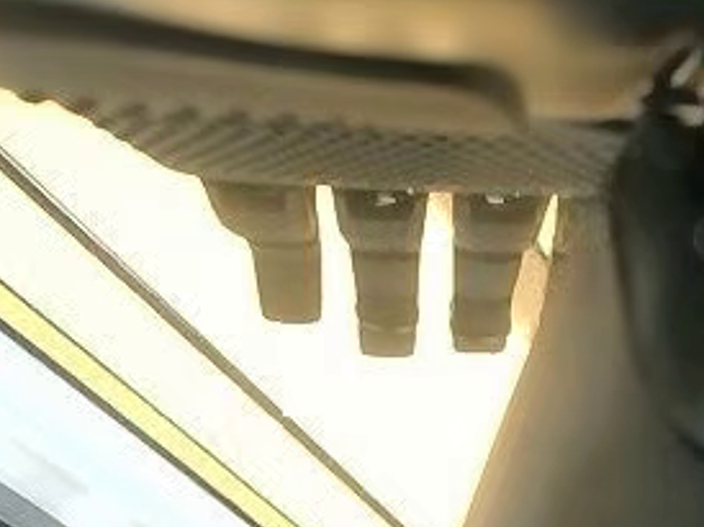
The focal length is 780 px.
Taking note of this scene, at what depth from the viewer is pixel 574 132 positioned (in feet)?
0.205

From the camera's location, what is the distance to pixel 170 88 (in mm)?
63

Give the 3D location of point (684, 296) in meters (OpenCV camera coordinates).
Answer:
(0.023, 0.002, 0.053)

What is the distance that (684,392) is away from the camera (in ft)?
0.174

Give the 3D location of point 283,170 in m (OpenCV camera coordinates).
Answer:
(-0.006, -0.008, 0.076)

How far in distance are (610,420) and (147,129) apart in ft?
0.144

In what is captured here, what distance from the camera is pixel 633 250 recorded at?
0.184 ft

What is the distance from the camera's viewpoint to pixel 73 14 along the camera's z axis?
0.057m

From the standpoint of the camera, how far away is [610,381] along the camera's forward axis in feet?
0.191

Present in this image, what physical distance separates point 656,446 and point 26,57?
2.04 inches

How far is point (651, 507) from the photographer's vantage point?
0.186ft

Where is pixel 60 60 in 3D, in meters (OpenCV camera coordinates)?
(-0.019, -0.013, 0.061)

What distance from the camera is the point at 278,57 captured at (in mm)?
57

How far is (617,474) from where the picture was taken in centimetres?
5.8
